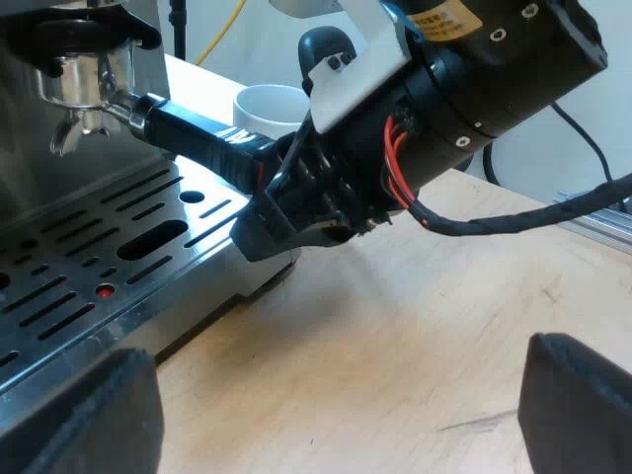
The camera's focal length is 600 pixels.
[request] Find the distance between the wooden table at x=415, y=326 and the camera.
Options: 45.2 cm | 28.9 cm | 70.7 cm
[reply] 45.2 cm
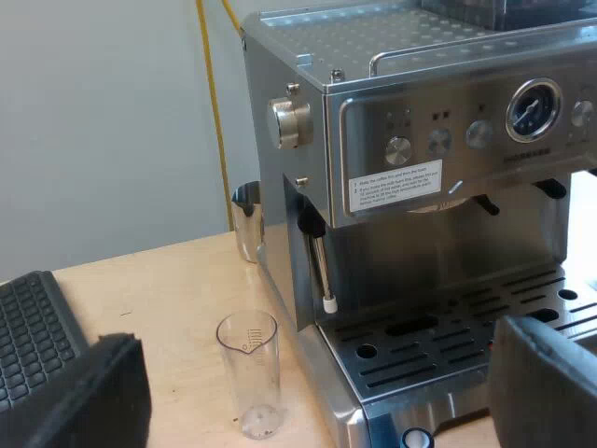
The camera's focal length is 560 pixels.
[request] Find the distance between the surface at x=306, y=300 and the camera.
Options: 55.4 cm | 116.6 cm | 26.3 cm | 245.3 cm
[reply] 55.4 cm
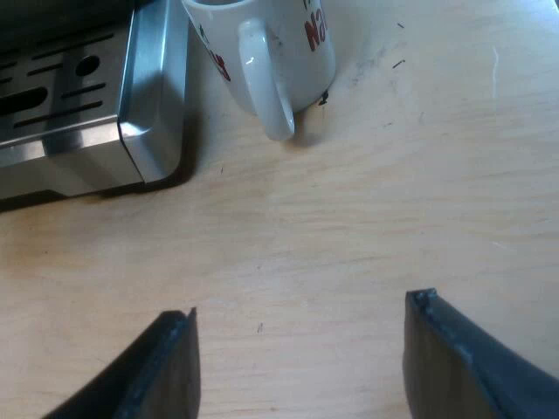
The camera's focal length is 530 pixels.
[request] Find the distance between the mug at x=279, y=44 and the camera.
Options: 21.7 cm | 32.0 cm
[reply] 32.0 cm
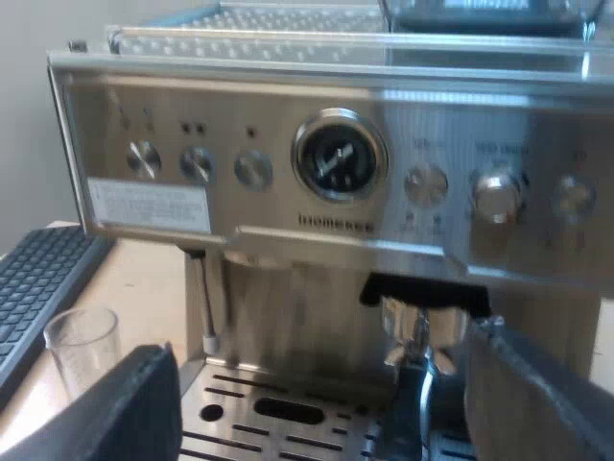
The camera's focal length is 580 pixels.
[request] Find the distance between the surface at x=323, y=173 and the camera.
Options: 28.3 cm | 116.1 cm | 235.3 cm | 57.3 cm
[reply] 28.3 cm
